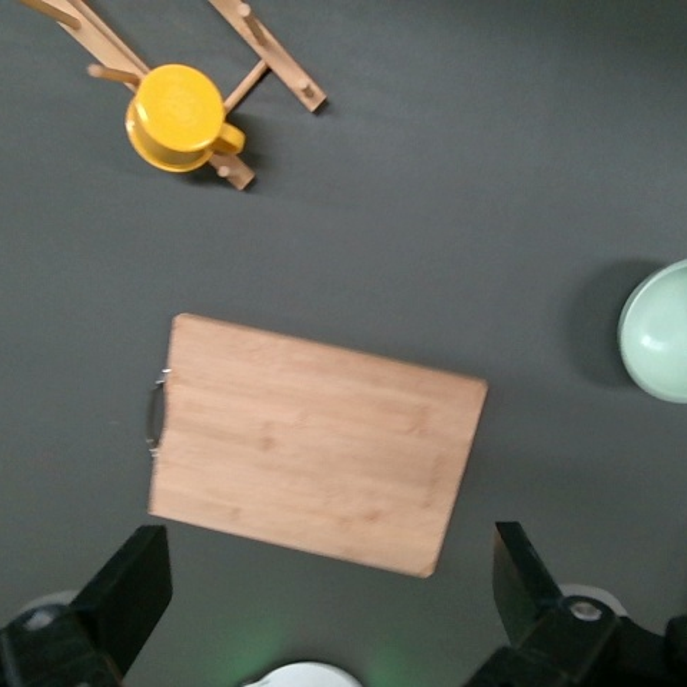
Determine whether the gripper is lined up with the wooden cutting board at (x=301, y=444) to a tolerance of 0.045 m. Yes or no?
no
Along the gripper's pointing direction, how far is the fingertip plane from the wooden cutting board?
0.436 m
